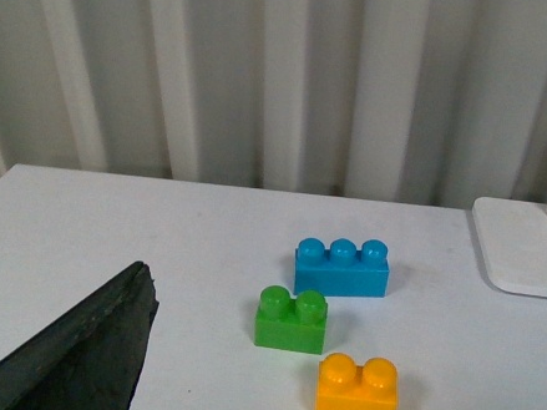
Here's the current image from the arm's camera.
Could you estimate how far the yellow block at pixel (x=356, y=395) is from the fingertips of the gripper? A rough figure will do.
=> About 31 cm from the yellow block at pixel (x=356, y=395).
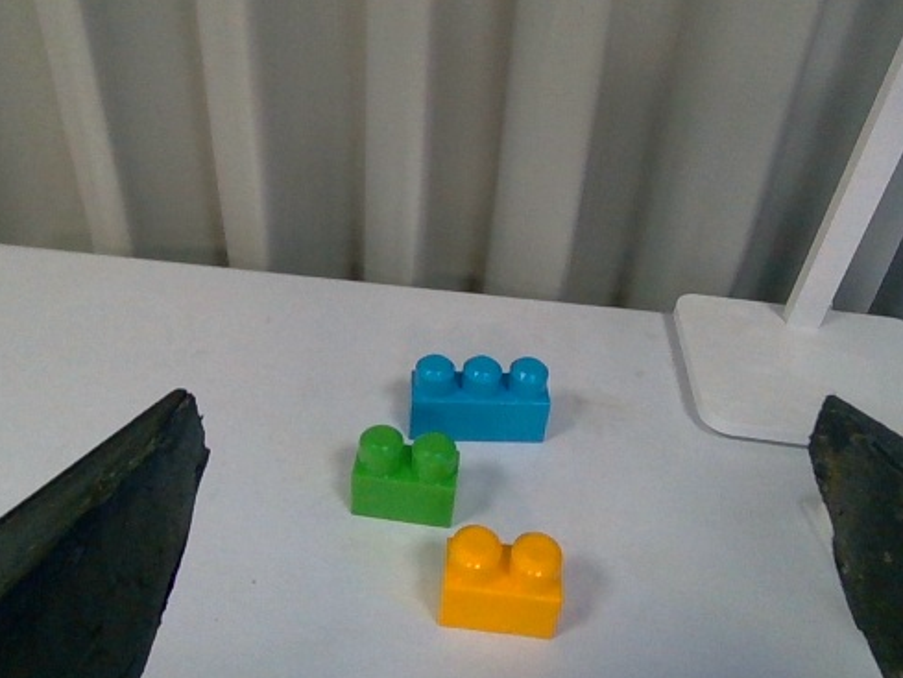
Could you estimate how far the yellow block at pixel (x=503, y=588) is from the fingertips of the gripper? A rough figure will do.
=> About 31 cm from the yellow block at pixel (x=503, y=588).
